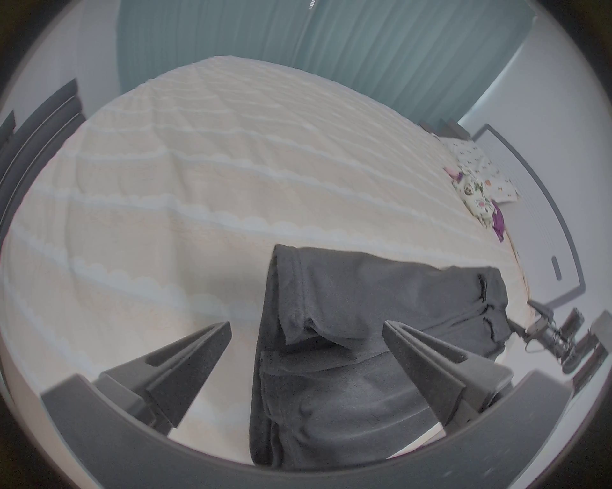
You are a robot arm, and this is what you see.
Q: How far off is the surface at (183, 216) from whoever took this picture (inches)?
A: 5.0 in.
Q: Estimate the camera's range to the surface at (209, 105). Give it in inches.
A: 8.6 in.
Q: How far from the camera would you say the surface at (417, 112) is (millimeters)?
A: 1104 mm.
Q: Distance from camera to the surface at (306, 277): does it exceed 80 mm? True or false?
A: True.
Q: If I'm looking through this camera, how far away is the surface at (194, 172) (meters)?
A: 0.146 m.
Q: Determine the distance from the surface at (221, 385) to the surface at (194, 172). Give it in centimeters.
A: 19.1 cm.
